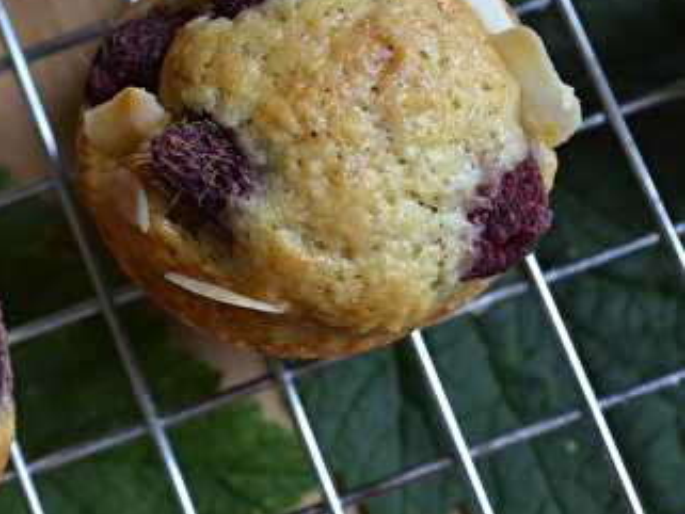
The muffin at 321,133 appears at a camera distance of 12.8 inches.
